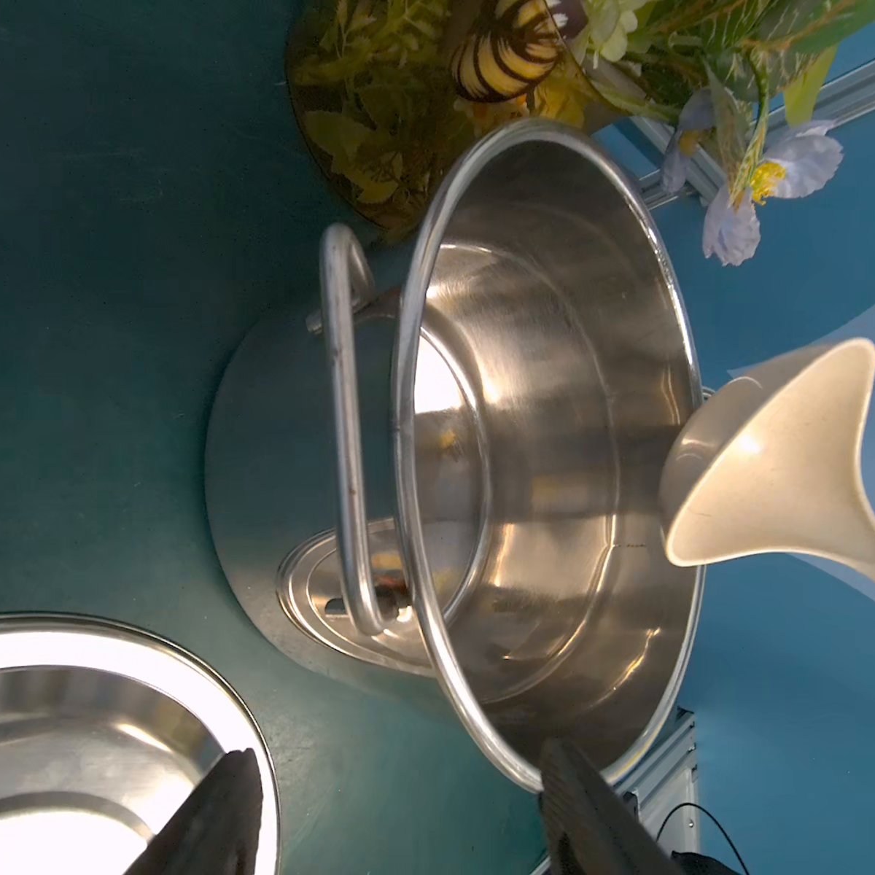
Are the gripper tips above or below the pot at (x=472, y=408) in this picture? Below.
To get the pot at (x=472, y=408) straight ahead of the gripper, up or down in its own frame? Down.
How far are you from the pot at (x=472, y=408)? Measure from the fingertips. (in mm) 317 mm.
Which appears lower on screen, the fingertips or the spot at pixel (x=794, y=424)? The fingertips.
